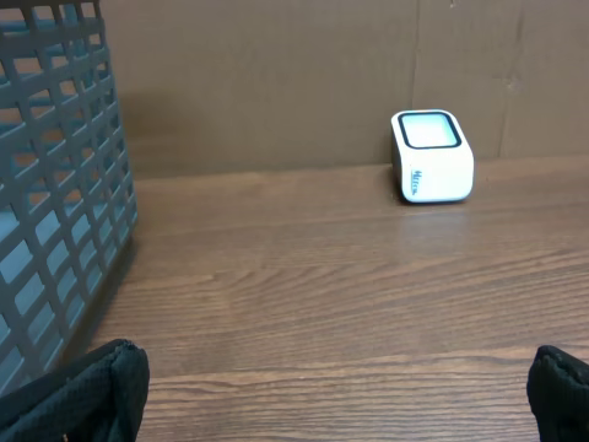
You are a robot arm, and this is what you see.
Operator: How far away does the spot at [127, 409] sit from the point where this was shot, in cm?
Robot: 9.4
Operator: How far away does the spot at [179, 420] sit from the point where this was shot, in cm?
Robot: 27.2
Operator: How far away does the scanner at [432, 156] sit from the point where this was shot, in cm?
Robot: 46.9
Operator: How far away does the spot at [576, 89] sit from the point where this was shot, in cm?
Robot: 54.9
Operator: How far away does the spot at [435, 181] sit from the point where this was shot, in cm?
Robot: 47.5
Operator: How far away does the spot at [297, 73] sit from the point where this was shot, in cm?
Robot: 56.2
